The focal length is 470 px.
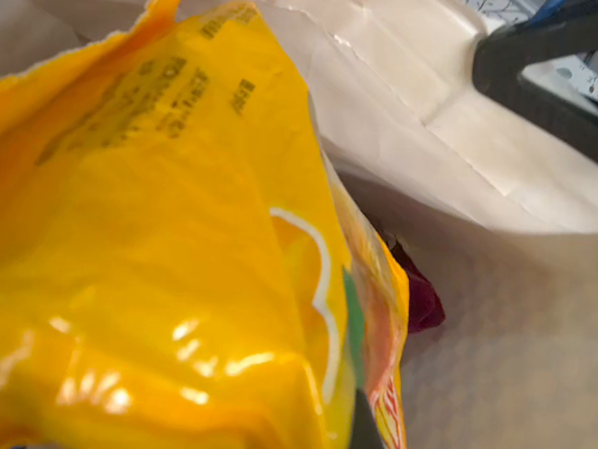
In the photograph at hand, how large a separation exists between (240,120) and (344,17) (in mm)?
78

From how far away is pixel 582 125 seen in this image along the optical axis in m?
0.136

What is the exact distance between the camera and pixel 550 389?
19.2 centimetres

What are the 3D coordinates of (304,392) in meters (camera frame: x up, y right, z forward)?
(-0.022, 0.001, 0.072)

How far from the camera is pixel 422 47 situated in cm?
15.0

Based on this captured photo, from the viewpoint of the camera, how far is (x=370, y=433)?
0.266 ft

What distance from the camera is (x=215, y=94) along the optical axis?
0.093 m

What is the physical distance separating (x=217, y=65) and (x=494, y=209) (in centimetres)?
13.7

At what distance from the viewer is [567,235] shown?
0.610 feet

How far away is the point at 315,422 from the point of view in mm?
71

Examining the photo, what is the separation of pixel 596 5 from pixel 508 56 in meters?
0.026

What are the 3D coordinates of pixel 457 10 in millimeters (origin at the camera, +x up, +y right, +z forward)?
(63, 50, 137)

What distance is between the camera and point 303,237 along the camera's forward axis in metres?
0.091
